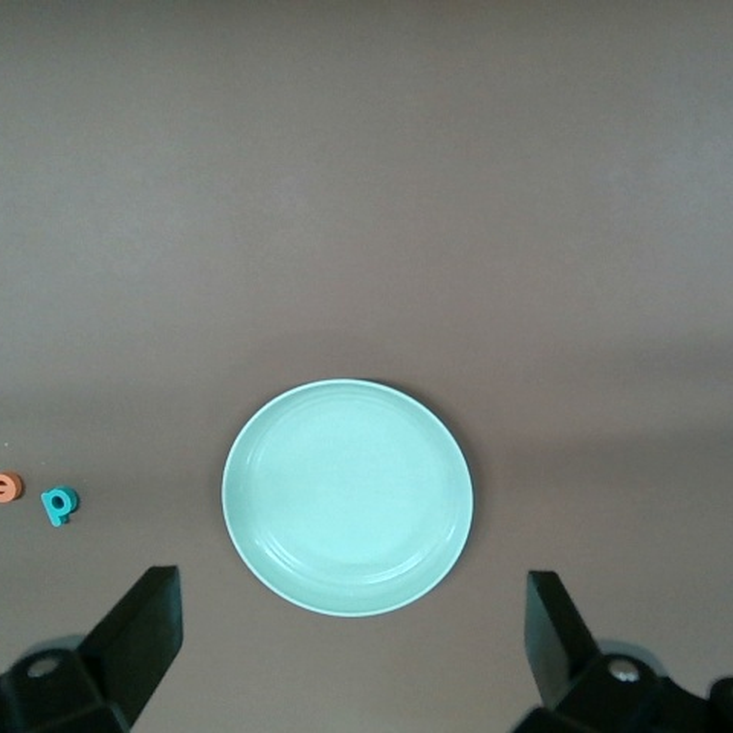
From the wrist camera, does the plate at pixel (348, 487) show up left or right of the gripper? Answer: Left.
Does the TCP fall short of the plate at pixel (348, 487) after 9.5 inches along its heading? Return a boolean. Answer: True
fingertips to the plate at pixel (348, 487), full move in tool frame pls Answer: Left 1.0 inches; down 2.9 inches; forward 12.3 inches.
